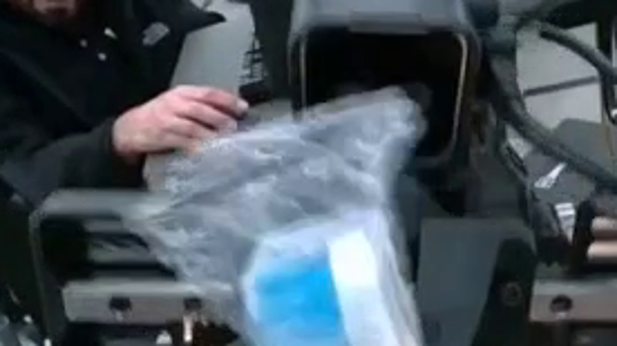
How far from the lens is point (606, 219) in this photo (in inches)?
7.89

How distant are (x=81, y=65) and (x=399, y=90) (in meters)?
1.211

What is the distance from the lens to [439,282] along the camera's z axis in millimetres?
161

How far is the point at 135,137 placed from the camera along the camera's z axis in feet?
3.291

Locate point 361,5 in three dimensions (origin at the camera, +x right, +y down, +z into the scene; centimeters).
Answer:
(1.3, -4.0, 17.9)

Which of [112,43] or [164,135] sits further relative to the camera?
[112,43]

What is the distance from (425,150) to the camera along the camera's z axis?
19.6 centimetres

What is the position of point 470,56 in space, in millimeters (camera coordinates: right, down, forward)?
(41, -29, 184)

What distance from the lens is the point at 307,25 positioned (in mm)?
178

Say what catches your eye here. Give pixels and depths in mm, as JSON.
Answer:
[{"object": "seated person", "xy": [59, 36], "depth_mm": 1303}]

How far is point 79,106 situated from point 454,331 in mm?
1221

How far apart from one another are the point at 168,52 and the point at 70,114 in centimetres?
21.9

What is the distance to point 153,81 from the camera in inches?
54.09

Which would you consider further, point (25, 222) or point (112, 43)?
point (112, 43)

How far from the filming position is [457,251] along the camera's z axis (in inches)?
6.54

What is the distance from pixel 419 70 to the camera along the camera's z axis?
189 mm

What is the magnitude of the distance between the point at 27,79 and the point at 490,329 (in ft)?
3.958

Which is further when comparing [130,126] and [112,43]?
[112,43]
